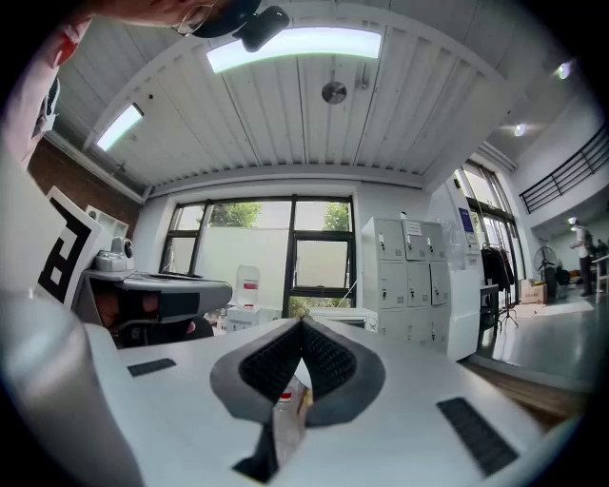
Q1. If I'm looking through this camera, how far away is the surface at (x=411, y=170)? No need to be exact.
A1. That's 1.8 m.

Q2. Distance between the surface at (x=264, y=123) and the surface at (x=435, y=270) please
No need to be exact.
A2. Best guess: 2.5 m.

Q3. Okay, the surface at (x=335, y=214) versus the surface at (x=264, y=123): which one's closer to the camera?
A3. That would be the surface at (x=264, y=123).

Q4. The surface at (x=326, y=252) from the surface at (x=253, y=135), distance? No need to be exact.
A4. Approximately 1.9 m.

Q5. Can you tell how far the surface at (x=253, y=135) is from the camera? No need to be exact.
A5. Roughly 1.5 m from the viewpoint.

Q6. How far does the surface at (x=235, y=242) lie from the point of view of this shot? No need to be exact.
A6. The camera is 2.2 m from the surface at (x=235, y=242).

